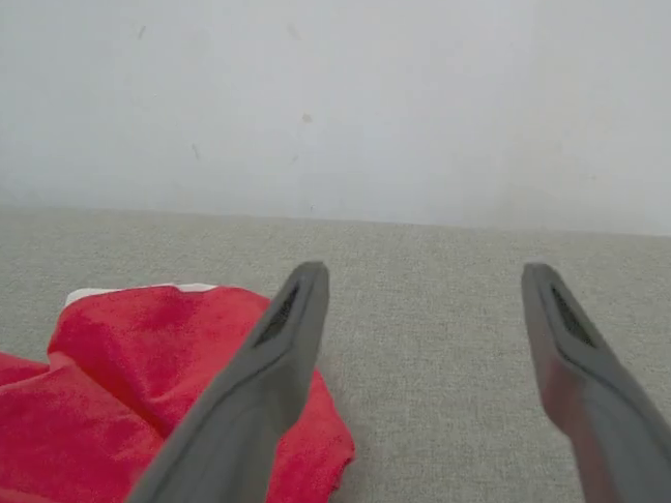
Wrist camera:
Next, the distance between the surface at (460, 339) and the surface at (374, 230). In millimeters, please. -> about 148 millimeters
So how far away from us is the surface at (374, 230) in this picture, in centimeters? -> about 43.3 centimeters
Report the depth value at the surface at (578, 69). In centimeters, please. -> about 46.0 centimeters
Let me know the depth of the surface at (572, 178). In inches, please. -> about 21.0 inches
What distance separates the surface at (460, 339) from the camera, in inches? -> about 12.3 inches
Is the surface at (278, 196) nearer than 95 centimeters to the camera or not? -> yes
